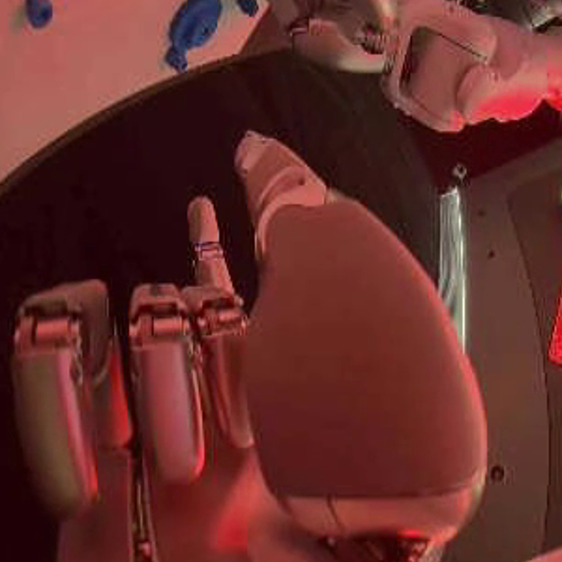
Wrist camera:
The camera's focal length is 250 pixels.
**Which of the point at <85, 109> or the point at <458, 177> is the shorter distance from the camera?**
Looks like the point at <85, 109>.

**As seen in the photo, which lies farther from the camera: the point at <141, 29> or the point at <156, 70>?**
It would be the point at <156, 70>.

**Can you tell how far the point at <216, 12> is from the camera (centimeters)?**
Around 19.4 cm.

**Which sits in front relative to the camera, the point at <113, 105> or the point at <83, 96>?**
The point at <83, 96> is closer.

